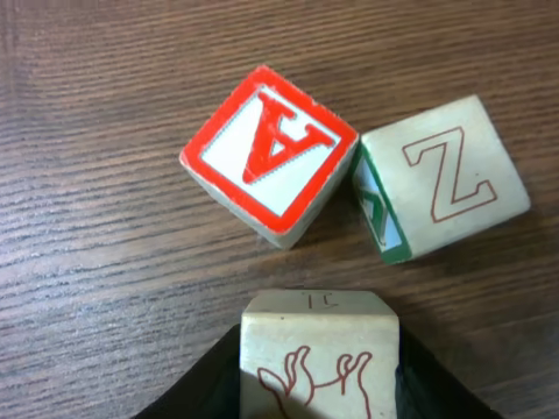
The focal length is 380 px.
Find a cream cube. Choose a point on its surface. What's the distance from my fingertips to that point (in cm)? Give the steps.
Where the fingertips would meet: pixel (321, 344), depth: about 9.5 cm
Cream cube: pixel (320, 335), depth: about 7.4 cm
Forward = object depth - fingertip depth = 7.4 - 9.5 = -2.1 cm
Right of the fingertips: about 0.0 cm
Down from the fingertips: about -0.9 cm
Straight-line distance = sqrt(forward^2 + right^2 + down^2) = sqrt((-2.1)^2 + 0.0^2 + (-0.9)^2) = 2.3 cm
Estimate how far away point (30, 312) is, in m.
0.103
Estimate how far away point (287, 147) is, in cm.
8.4
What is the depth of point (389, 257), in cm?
10.2
